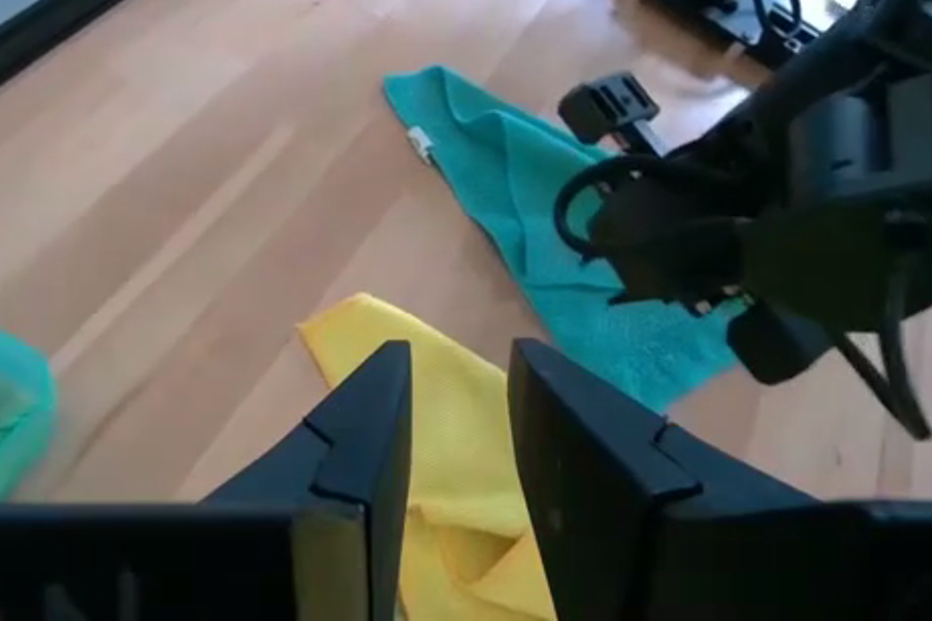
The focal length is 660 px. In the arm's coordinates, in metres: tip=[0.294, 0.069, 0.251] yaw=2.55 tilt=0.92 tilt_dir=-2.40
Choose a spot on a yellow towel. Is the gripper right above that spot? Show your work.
Yellow towel: pixel (472, 559)
Where the gripper would land: (266, 561)
Offset right in the image ≈ 0.105 m
Offset up in the image ≈ 0.003 m
Image right, in the arm's axes = (cos(yaw), sin(yaw)) = (cos(2.55), sin(2.55)) = (-0.830, 0.558)
Image up, in the arm's axes = (-sin(yaw), cos(yaw)) = (-0.558, -0.830)
Move = offset right × image right + offset up × image up = 0.105 × (-0.830, 0.558) + 0.003 × (-0.558, -0.830) = (-0.089, 0.056) m
Target = tip + move = (0.294, 0.069) + (-0.089, 0.056) = (0.205, 0.125) m
Length of the move = √((-0.089)² + 0.056²) = 0.105 m
Lined up (within 0.02 m)? 0.105 ≥ 0.02, so no
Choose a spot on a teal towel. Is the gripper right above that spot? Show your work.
Teal towel: pixel (506, 156)
Where the gripper would land: (266, 561)
Offset right in the image ≈ 0.145 m
Offset up in the image ≈ 0.272 m
Image right, in the arm's axes = (cos(yaw), sin(yaw)) = (cos(2.55), sin(2.55)) = (-0.830, 0.558)
Image up, in the arm's axes = (-sin(yaw), cos(yaw)) = (-0.558, -0.830)
Move = offset right × image right + offset up × image up = 0.145 × (-0.830, 0.558) + 0.272 × (-0.558, -0.830) = (-0.272, -0.145) m
Target = tip + move = (0.294, 0.069) + (-0.272, -0.145) = (0.022, -0.076) m
Length of the move = √((-0.272)² + (-0.145)²) = 0.308 m
Lined up (within 0.02 m)? 0.308 ≥ 0.02, so no
